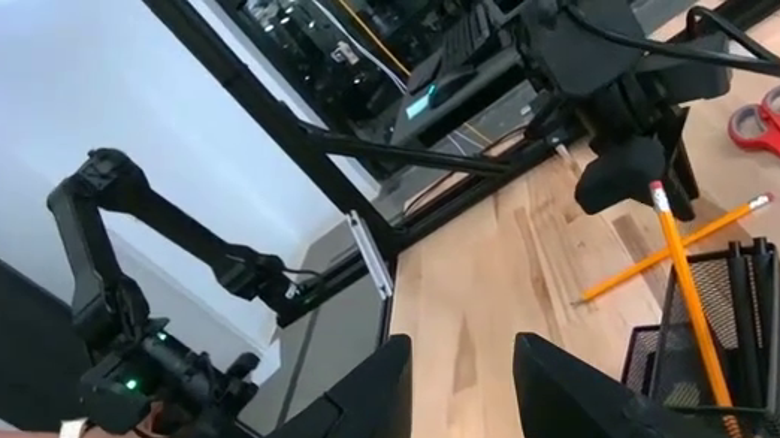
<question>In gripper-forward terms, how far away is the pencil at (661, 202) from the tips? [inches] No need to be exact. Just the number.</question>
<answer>8</answer>
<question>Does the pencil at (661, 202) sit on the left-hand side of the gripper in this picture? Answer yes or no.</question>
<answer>no</answer>
